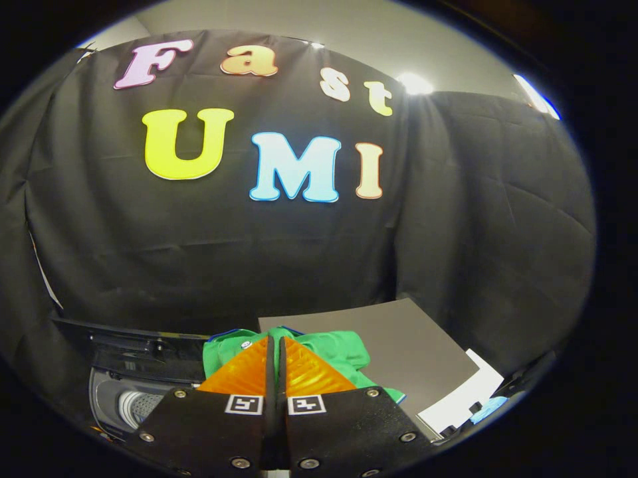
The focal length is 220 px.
When you look at this photo, can you tell me which of the two, the point at [359, 261] or the point at [323, 316], is positioned farther away from the camera that took it? point at [359, 261]
At what distance from the camera does the point at [115, 262] appear? (in mm) Leave out the unit. 519
How far away from the viewer does the point at [417, 180] sit? (in mm) Leave out the unit. 1012
For the log: distance between the point at [195, 337] and the point at [234, 399]? (in mm) Leave out the unit. 305
Between the point at [234, 399] and the point at [195, 337], which is further from where the shot was taken? point at [195, 337]
Need depth of the point at [402, 247] from the camera. (in mm) Leave out the unit. 1083
